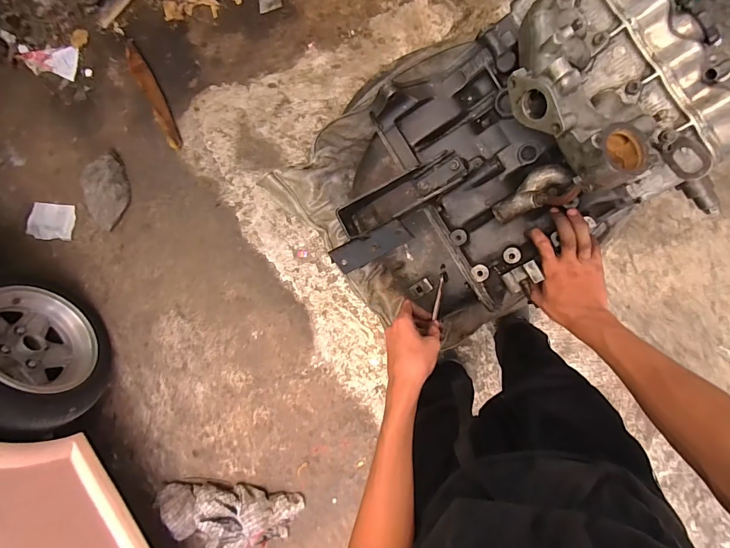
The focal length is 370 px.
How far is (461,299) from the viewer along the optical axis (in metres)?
0.578

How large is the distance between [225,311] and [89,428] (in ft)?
1.919

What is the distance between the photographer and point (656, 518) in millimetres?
357

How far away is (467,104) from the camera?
0.559m

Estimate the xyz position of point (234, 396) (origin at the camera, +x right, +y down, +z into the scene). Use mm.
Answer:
(-456, 426, 1314)

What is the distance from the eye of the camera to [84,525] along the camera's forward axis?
0.955 m

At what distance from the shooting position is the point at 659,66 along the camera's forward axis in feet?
1.456

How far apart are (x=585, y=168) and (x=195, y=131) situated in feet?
4.294

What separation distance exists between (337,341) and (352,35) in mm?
1045

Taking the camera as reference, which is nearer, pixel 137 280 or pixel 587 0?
pixel 587 0

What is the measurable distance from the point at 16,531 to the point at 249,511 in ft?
1.936

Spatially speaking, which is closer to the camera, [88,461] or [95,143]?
[88,461]

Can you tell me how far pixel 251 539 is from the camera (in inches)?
49.34

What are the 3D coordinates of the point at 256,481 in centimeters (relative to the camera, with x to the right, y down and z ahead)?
(-37.2, 71.0, 129.9)

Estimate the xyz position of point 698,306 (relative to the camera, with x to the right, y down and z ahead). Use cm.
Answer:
(104.5, 10.0, 116.5)

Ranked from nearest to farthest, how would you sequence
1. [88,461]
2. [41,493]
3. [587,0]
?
1. [587,0]
2. [41,493]
3. [88,461]

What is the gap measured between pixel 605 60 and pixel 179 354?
1414 mm

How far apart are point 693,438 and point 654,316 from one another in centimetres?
106.5

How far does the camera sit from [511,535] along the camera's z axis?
291mm

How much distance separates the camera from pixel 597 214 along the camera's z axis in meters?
0.503

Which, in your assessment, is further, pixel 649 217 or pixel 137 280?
pixel 137 280

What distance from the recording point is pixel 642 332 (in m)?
1.194

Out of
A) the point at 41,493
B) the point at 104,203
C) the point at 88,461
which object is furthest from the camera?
the point at 104,203
